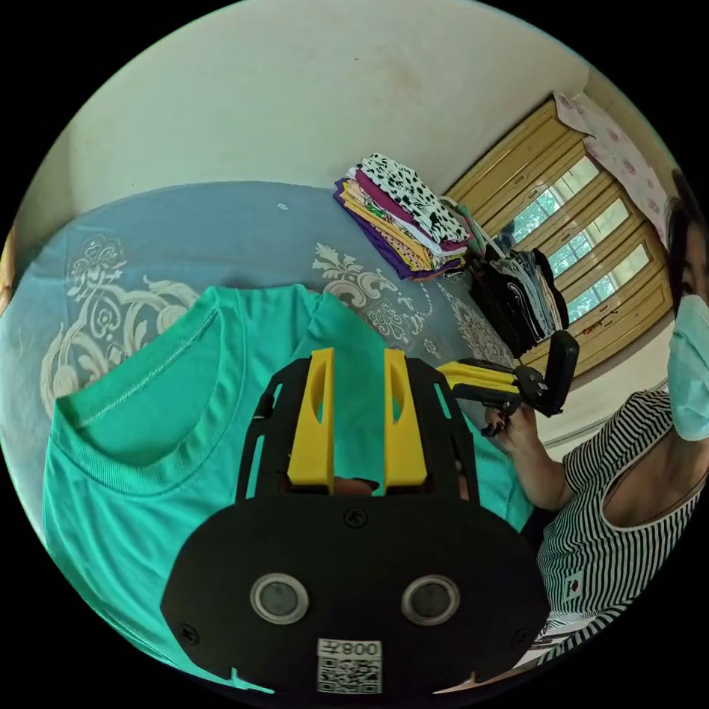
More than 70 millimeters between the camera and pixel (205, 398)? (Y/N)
Y
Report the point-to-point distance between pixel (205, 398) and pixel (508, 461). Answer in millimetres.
I get 583 millimeters.
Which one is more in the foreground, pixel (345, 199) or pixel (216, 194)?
Pixel (216, 194) sits closer.
